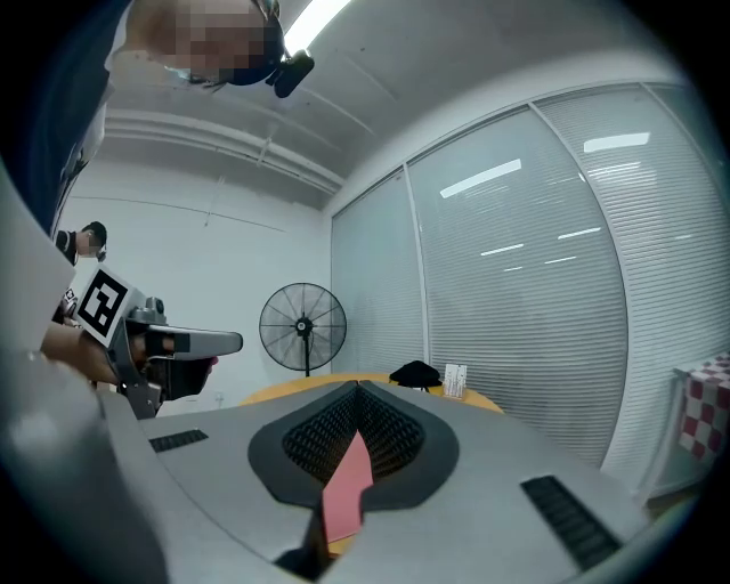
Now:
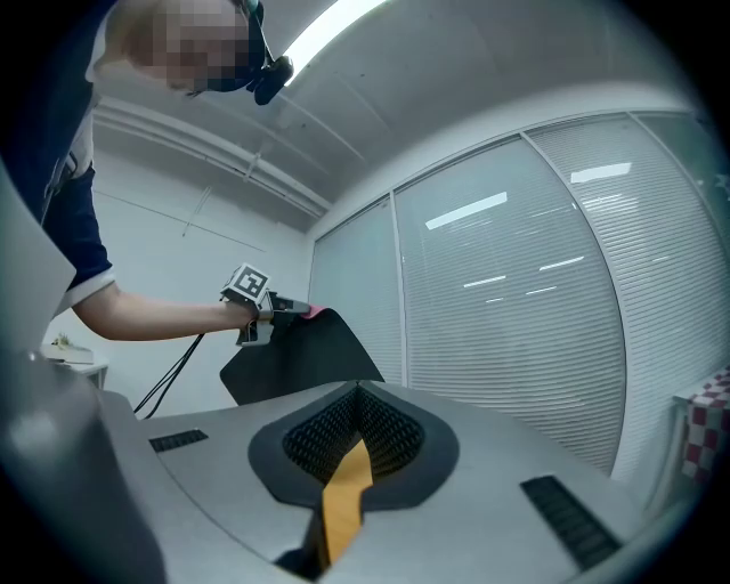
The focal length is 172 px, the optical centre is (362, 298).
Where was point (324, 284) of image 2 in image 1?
[344, 260]
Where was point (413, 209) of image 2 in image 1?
[427, 179]
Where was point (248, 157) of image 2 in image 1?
[259, 143]
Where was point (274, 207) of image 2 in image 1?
[288, 188]
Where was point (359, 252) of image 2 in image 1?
[378, 225]
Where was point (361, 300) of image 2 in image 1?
[382, 270]
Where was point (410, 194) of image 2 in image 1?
[423, 165]
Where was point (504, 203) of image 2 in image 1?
[518, 170]
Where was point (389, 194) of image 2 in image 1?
[403, 166]
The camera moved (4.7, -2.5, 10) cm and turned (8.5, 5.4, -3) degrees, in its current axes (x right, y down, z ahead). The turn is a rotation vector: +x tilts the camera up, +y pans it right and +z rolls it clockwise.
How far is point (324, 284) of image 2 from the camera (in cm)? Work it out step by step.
Same point in image 1: (344, 260)
Lens distortion: small
Without the rotation = (344, 260) rotated by (-8.5, -5.4, 3) degrees = (329, 284)
Shift in x = 329 - 324 = 5 px, too small to triangulate
Depth: about 157.3 cm
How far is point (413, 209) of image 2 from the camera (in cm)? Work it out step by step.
Same point in image 1: (427, 179)
Lens distortion: too large to triangulate
Depth: about 109.1 cm
